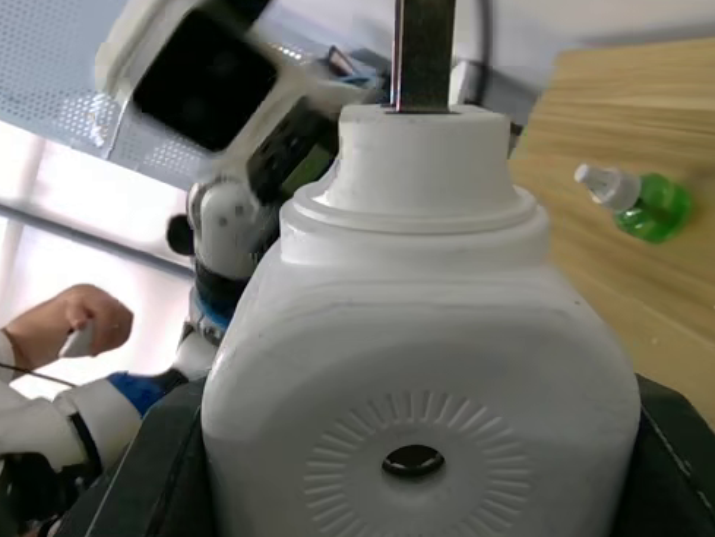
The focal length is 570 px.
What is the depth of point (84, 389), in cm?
34.8
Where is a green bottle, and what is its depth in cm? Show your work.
Position in the image: (649, 205)
Endpoints: (576, 170), (685, 225)
Span in pixels = √((685 - 576)² + (225 - 170)²) = 122 px
Physical span ≈ 8.9 cm
Distance from the camera = focal length × physical span / span in pixels = 570 × 8.9 / 122 = 41.6 cm
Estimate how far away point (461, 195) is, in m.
0.07
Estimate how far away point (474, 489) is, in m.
0.08
